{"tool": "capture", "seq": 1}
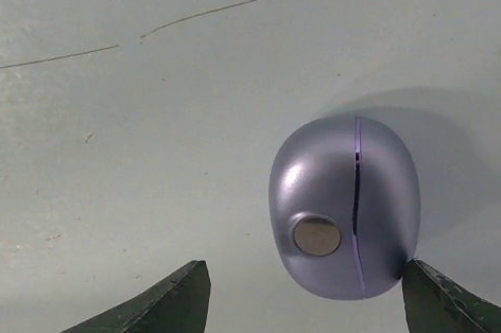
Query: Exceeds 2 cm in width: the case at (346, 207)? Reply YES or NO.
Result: YES
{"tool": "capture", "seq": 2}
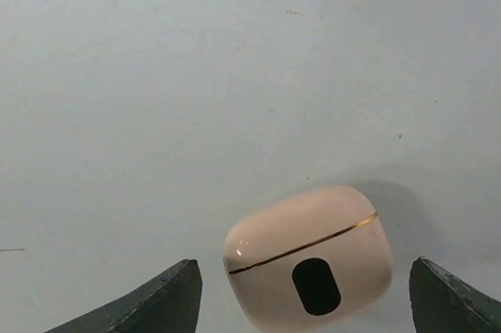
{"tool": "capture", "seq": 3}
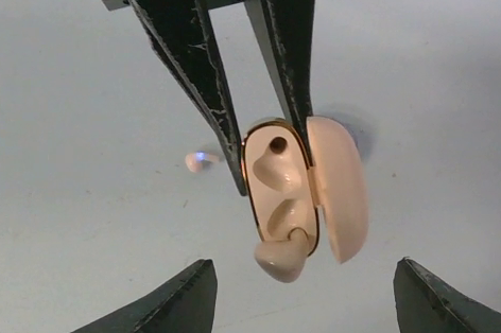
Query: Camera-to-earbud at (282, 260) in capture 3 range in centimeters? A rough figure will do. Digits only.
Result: 15
